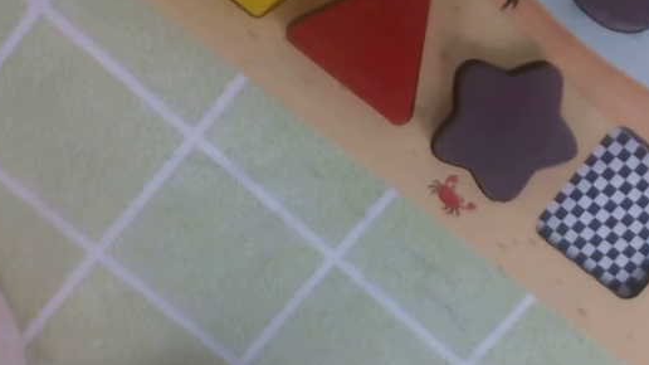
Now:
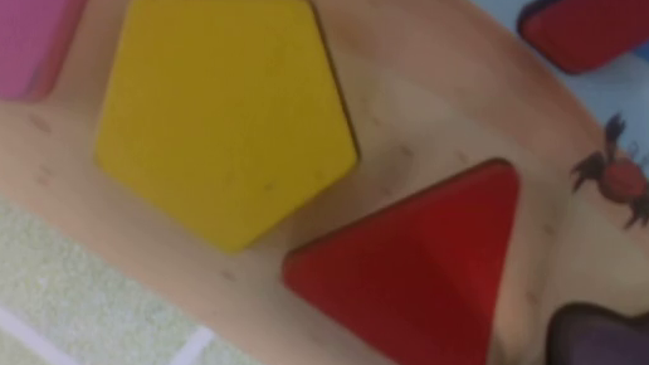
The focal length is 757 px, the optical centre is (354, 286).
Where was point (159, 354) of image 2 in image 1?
[209, 95]
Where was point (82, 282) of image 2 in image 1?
[162, 45]
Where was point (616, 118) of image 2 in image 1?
out of view
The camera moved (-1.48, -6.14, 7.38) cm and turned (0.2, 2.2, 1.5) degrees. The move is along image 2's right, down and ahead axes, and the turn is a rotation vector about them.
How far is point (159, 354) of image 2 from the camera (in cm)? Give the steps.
In image 1: (209, 95)
Lens distortion: small
Corrected for the turn = (209, 95) rotated by (-0.2, -2.2, -1.5) degrees = (174, 101)
Shift in y = 101 - 354 = -253 px
Pixels from centre = 101 - 286 = -185 px
Depth = (focal length × move down - pixels from centre × move ahead) / shift = (757 × (-6.14) - (-185) × 7.38) / (-253) = (-4647.98 - (-1365.3)) / (-253) = -3282.68 / (-253) = 13.0 cm
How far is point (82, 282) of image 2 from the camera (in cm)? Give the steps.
In image 1: (162, 45)
Lens distortion: small
Corrected for the turn = (162, 45) rotated by (-0.2, -2.2, -1.5) degrees = (125, 51)
Shift in y = 51 - 282 = -231 px
Pixels from centre = 51 - 286 = -235 px
Depth = (focal length × move down - pixels from centre × move ahead) / shift = (757 × (-6.14) - (-235) × 7.38) / (-231) = (-4647.98 - (-1734.3)) / (-231) = -2913.68 / (-231) = 12.6 cm
